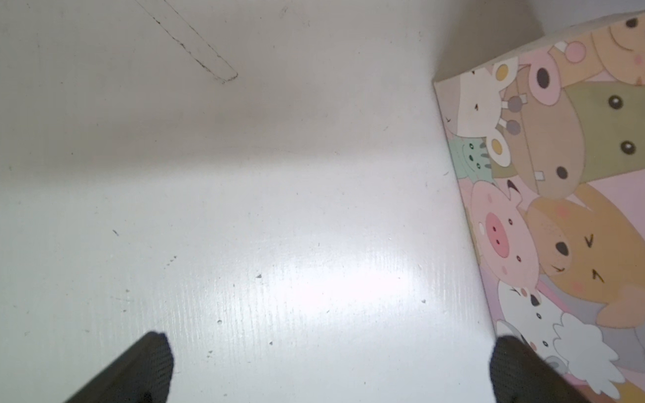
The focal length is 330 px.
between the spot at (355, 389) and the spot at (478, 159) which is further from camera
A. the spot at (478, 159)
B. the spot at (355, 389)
B
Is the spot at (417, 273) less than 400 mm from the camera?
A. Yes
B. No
A
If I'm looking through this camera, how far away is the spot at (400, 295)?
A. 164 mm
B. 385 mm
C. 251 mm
C
